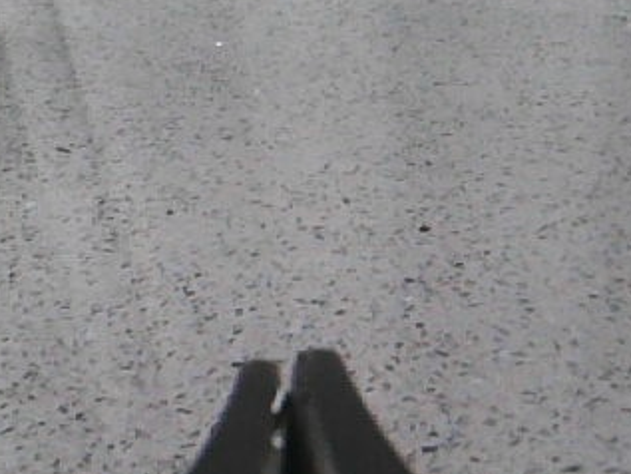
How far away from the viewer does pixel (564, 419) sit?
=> approx. 21.5 cm
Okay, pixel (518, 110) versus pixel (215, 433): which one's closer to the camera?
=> pixel (215, 433)
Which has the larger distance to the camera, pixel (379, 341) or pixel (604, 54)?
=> pixel (604, 54)
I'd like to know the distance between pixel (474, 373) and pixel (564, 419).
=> approx. 2.2 cm
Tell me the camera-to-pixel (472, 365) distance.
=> approx. 22.9 cm
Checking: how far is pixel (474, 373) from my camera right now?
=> approx. 22.7 cm
